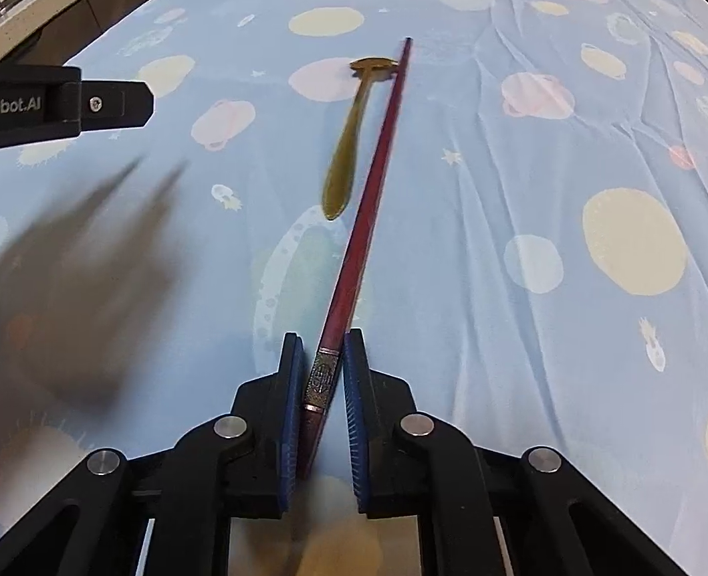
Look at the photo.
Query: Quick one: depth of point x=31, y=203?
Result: Roughly 0.181 meters from the viewpoint.
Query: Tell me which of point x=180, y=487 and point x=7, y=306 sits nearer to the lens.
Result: Pretty sure it's point x=180, y=487.
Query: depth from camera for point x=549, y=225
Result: 0.146 meters from the camera.
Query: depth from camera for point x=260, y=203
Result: 0.162 meters, roughly.
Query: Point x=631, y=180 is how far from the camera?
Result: Looks like 0.154 meters.
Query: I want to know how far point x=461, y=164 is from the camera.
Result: 0.165 meters.
